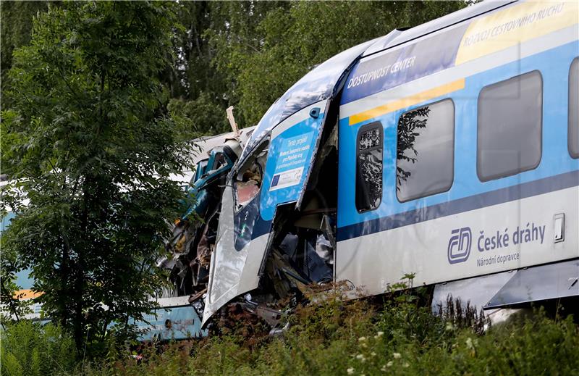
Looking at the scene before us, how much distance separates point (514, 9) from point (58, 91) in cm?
571

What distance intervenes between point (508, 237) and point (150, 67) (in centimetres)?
636

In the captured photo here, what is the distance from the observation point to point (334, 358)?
12.9 m

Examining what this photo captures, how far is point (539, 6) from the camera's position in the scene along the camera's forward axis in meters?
15.4

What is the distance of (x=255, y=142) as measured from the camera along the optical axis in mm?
21562

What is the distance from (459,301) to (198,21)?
56110 millimetres

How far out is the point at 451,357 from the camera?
39.0ft

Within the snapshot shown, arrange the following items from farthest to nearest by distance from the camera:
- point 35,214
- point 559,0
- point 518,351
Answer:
point 35,214 > point 559,0 > point 518,351

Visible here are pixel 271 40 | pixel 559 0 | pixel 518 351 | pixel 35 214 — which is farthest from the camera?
pixel 271 40

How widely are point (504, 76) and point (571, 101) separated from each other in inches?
59.5

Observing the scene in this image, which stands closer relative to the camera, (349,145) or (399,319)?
(399,319)

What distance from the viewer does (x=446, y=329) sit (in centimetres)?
1347

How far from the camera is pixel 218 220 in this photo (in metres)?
24.0

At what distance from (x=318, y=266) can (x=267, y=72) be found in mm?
32148

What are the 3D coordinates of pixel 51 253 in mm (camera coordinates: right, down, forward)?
(-2447, 670, 19484)

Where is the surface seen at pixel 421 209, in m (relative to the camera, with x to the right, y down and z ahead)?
(1.19, 0.19, 17.08)

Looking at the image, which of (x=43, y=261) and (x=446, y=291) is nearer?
(x=446, y=291)

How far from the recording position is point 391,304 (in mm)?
17656

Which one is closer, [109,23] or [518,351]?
[518,351]

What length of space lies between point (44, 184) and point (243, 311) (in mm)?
2624

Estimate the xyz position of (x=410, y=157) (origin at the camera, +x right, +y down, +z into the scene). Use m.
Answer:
(1.12, -0.28, 17.62)

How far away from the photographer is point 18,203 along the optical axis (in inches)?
783

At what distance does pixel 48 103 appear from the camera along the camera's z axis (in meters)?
19.5
